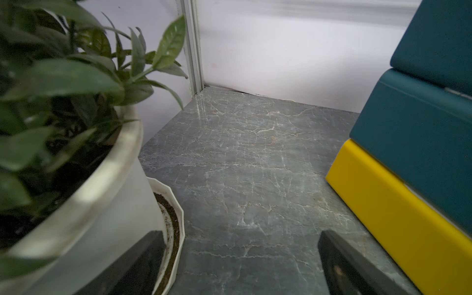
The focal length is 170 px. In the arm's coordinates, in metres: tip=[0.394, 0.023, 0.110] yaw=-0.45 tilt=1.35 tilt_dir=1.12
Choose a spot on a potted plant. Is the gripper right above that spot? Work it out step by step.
Potted plant: at (69, 207)
Spot straight below the gripper: (235, 286)
Error right in the picture ≈ -0.063 m
Error up in the picture ≈ -0.008 m (measured parallel to the ground, though from here the point appears above the landing spot)
Picture right, in the arm's axes = (cos(yaw), sin(yaw)) = (cos(-0.45), sin(-0.45)) = (0.900, -0.435)
Picture up, in the arm's axes = (-sin(yaw), cos(yaw)) = (0.435, 0.900)
Move = error right × picture right + error up × picture up = -0.063 × (0.900, -0.435) + (-0.008) × (0.435, 0.900) = (-0.060, 0.020) m
Goal = tip + move = (0.394, 0.023) + (-0.060, 0.020) = (0.334, 0.043) m
Distance to move = √((-0.060)² + 0.020²) = 0.063 m
Lined up (within 0.02 m)? 0.063 ≥ 0.02, so no
